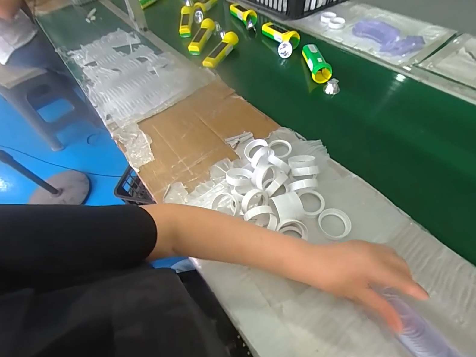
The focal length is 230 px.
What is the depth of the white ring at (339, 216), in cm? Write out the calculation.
Endpoints: (318, 223), (351, 223)
True span ≈ 5.9 cm
Apparent span = 351 − 318 = 33 px
Distance from the camera = focal length × true span ÷ apparent span = 230 × 5.9 ÷ 33 = 41.1 cm
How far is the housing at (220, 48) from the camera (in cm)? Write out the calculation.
Endpoints: (235, 33), (207, 67)
True span ≈ 14.4 cm
Apparent span = √((235 − 207)² + (67 − 33)²) = 44 px
Distance from the camera = focal length × true span ÷ apparent span = 230 × 14.4 ÷ 44 = 75.3 cm
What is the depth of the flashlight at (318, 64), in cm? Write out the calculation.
Endpoints: (308, 44), (325, 82)
True span ≈ 12.5 cm
Apparent span = √((325 − 308)² + (82 − 44)²) = 42 px
Distance from the camera = focal length × true span ÷ apparent span = 230 × 12.5 ÷ 42 = 68.5 cm
